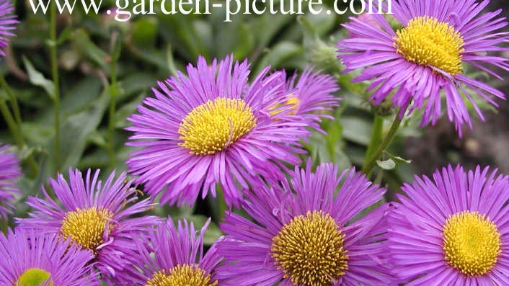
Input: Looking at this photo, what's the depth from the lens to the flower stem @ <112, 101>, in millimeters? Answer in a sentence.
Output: Along the camera's viewing axis, the flower stem @ <112, 101> is 329 millimeters out.
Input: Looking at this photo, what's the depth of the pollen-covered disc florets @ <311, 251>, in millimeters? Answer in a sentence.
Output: Along the camera's viewing axis, the pollen-covered disc florets @ <311, 251> is 246 millimeters out.
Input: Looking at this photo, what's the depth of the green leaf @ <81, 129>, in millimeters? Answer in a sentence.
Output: Along the camera's viewing axis, the green leaf @ <81, 129> is 367 millimeters out.
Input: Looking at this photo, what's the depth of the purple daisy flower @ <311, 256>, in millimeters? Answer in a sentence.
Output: Along the camera's viewing axis, the purple daisy flower @ <311, 256> is 246 millimeters out.
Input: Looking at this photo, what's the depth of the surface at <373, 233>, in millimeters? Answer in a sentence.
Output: Along the camera's viewing axis, the surface at <373, 233> is 244 millimeters out.
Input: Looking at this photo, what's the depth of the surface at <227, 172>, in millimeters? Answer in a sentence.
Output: Along the camera's viewing axis, the surface at <227, 172> is 242 millimeters out.
